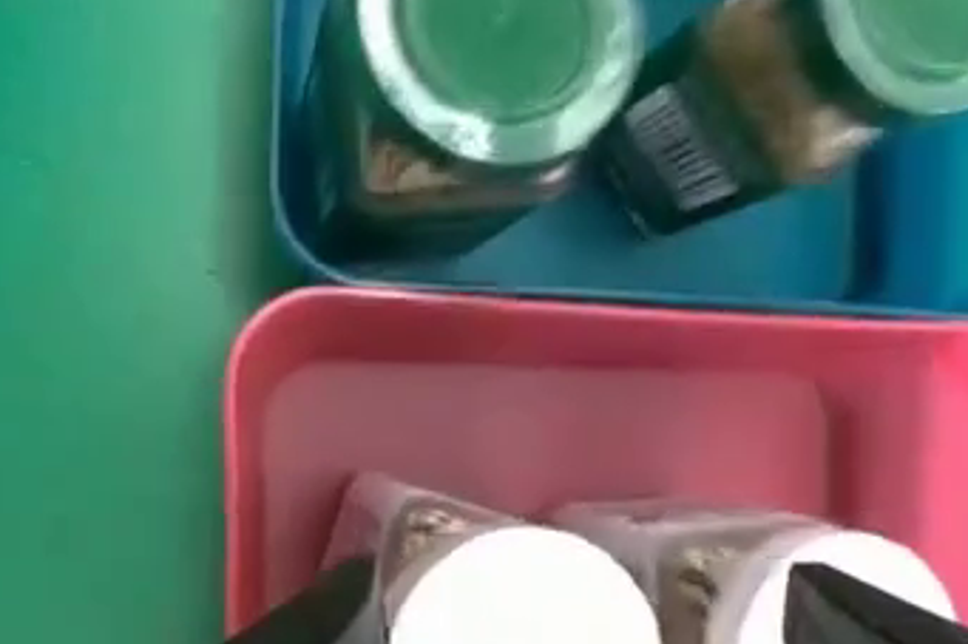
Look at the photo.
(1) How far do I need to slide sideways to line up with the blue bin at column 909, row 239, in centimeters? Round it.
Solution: 10 cm right
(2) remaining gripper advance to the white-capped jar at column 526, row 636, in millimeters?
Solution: 27 mm
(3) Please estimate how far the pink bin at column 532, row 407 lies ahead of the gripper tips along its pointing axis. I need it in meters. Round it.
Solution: 0.14 m
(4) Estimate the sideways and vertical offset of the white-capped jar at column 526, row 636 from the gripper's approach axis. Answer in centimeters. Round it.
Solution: 1 cm left / 2 cm down
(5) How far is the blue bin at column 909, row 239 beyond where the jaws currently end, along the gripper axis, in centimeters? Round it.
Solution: 17 cm
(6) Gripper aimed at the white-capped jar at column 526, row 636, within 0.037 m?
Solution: Yes
